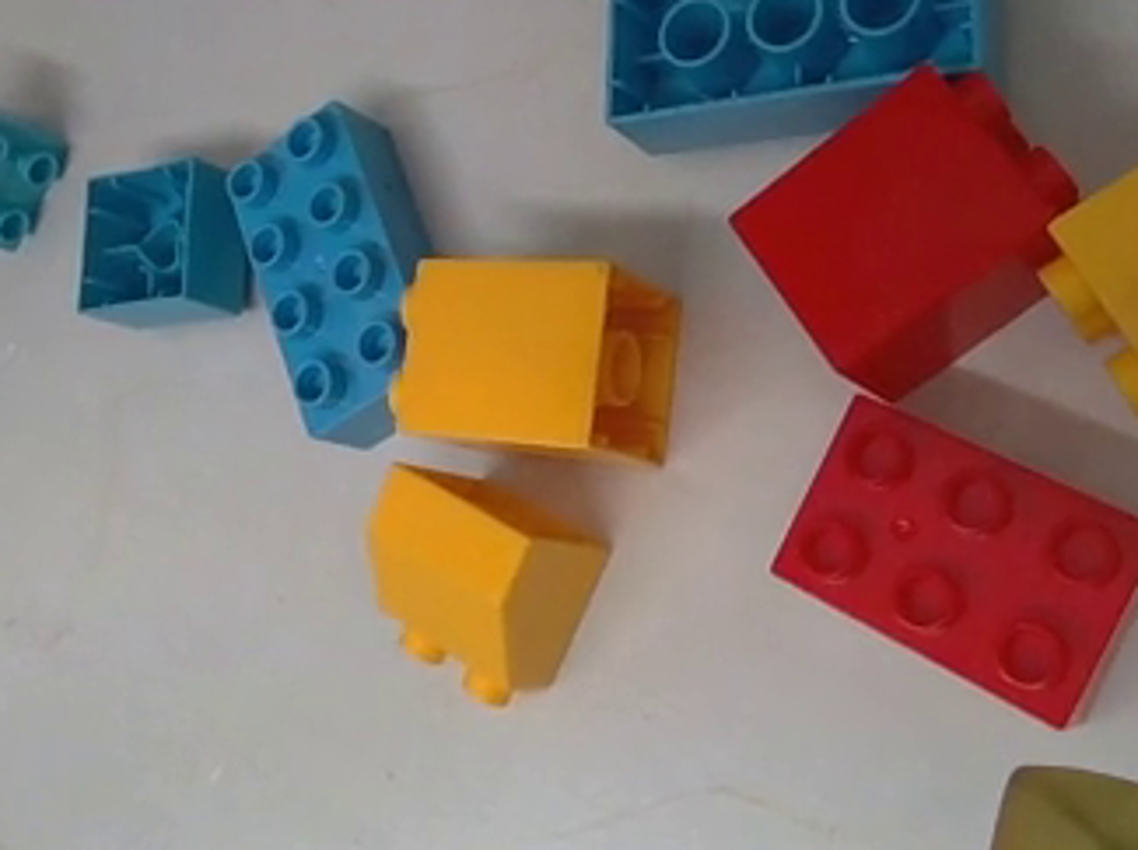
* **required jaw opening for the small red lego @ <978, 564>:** 31 mm
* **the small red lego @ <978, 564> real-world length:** 47 mm
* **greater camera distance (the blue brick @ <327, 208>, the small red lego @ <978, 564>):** the blue brick
